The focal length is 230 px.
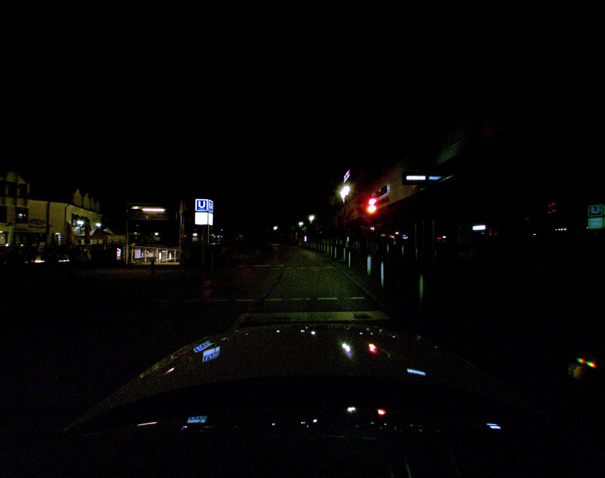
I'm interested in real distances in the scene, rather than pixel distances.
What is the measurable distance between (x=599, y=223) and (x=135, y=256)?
62.0ft

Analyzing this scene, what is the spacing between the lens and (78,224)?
37.7 meters

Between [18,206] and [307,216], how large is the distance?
46.8 meters

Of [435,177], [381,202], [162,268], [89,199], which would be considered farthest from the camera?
[89,199]

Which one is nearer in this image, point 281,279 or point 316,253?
point 281,279

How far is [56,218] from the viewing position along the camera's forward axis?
106 feet

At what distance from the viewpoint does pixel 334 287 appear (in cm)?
702

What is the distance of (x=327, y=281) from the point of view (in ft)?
26.3

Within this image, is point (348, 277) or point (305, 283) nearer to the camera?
point (305, 283)

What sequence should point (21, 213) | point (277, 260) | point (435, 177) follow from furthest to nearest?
point (21, 213)
point (277, 260)
point (435, 177)

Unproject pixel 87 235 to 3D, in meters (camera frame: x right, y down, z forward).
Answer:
(-32.44, -0.28, 33.53)

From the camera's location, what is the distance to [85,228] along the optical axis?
33440 millimetres

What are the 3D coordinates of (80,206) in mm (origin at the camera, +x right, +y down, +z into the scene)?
(-37790, -5071, 37825)

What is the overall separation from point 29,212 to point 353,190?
139 feet

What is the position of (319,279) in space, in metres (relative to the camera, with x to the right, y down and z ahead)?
(0.48, 1.54, 8.31)

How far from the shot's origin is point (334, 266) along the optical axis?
473 inches

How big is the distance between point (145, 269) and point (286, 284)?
8.14 meters

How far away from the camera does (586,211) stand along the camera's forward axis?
17.6ft

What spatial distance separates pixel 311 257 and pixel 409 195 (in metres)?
9.53

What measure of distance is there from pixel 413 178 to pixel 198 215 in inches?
439

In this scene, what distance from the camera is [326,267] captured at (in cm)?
1205

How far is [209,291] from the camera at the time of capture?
6721 millimetres
